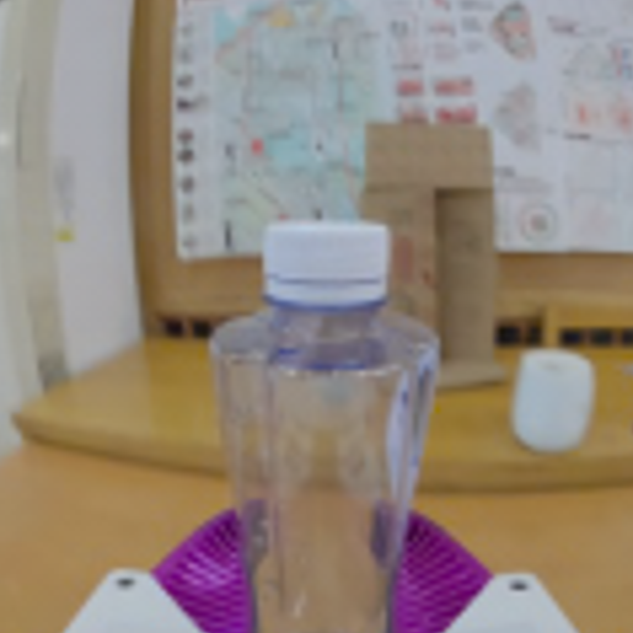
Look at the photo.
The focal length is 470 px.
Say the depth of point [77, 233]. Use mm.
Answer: 821 mm.
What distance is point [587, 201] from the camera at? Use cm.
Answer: 82.4 cm.
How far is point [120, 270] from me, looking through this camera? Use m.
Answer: 0.967 m.
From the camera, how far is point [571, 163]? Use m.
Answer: 0.816 m.
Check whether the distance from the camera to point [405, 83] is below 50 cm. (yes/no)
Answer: No.
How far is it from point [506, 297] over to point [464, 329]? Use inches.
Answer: 8.0 in.
